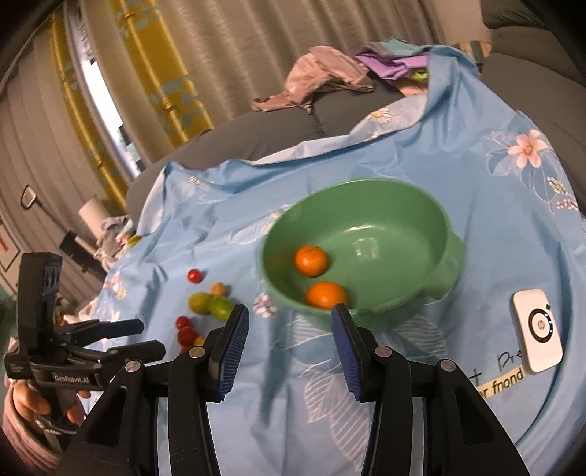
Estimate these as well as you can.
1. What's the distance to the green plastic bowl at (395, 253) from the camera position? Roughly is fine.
Estimated at 26 cm.
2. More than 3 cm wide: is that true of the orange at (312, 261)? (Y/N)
Y.
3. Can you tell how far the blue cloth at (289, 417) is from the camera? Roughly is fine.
The depth is 17 cm.
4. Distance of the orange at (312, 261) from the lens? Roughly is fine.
Roughly 28 cm.
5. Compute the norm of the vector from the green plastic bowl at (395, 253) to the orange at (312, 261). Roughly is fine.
It comes to 11 cm.
